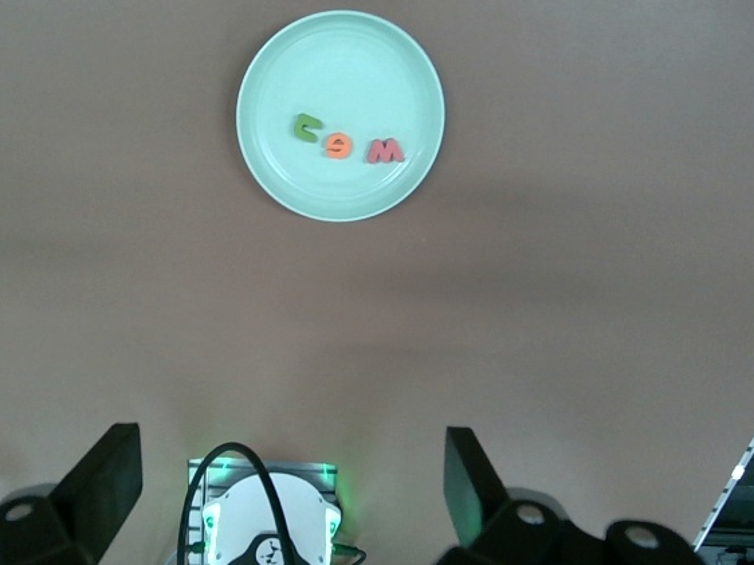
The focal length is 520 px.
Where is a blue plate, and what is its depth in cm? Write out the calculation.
Pixel: (348, 70)
Edges: (340, 11), (340, 220)
Apparent size = 220 - 11 = 209 px
True size: about 19.7 cm
Depth = focal length * true size / apparent size = 520 * 19.7 / 209 = 49.0 cm
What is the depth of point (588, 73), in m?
0.510
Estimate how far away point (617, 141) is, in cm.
53.8
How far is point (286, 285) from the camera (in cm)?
58.4
